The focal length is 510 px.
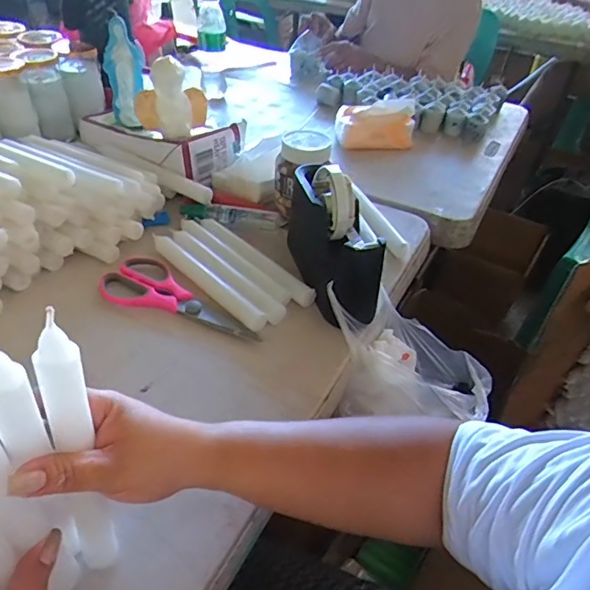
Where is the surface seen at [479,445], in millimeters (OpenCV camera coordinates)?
(126, 103, 346)

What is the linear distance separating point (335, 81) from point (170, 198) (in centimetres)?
58.3

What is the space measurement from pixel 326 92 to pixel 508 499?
98.4 cm

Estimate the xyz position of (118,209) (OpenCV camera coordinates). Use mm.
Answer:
(-215, -104, 617)

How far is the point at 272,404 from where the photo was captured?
0.479m

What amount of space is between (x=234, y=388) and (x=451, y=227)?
433 millimetres

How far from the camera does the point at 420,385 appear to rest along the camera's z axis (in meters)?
0.535

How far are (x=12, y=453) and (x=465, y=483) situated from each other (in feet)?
0.891

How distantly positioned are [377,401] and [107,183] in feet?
1.289

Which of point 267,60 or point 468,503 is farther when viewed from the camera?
point 267,60

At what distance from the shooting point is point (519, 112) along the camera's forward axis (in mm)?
1148

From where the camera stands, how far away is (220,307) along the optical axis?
556 millimetres

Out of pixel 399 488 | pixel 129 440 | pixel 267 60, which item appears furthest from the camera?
pixel 267 60

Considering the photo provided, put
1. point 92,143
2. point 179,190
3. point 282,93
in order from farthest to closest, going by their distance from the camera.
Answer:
point 282,93 > point 92,143 > point 179,190

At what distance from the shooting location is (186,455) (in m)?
0.320

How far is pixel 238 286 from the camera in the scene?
0.569m

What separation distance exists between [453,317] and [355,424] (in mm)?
986

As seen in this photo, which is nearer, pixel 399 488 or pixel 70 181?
pixel 399 488

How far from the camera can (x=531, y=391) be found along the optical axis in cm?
84.4

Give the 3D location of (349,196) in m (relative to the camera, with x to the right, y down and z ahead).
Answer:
(0.057, -0.104, 0.535)

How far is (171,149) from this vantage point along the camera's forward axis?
715mm

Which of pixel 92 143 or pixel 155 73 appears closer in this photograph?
pixel 155 73

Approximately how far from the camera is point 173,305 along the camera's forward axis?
0.558 m
